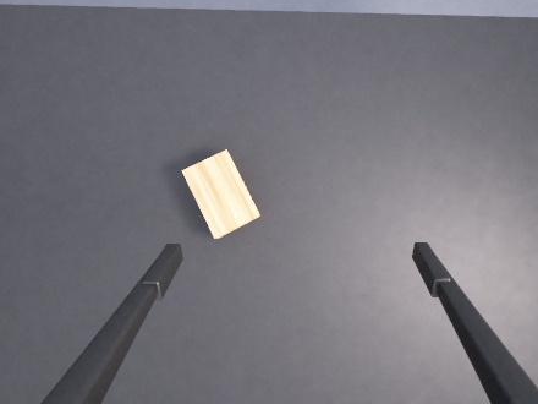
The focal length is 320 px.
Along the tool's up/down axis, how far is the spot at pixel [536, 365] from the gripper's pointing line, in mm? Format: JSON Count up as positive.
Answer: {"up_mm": -178}
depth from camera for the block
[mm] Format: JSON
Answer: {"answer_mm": 247}
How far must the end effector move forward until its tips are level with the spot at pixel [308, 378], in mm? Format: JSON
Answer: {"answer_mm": 60}
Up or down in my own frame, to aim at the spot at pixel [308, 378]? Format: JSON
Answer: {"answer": "down"}
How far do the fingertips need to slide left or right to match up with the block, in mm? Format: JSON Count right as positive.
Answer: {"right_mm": -61}
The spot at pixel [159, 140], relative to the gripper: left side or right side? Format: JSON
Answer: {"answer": "left"}
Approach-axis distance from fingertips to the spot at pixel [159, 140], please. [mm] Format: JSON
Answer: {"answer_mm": 154}
